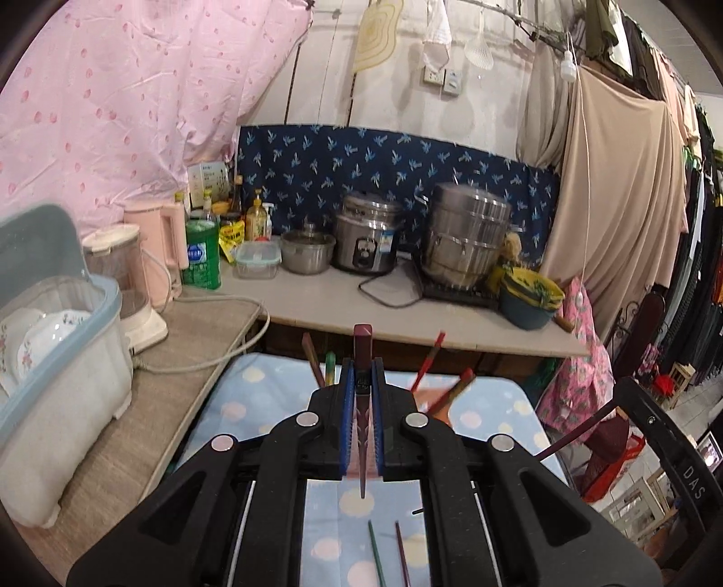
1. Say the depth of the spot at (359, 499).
324 millimeters
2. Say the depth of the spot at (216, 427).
385 millimeters
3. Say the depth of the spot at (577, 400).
770 millimeters
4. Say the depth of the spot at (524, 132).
994 millimeters
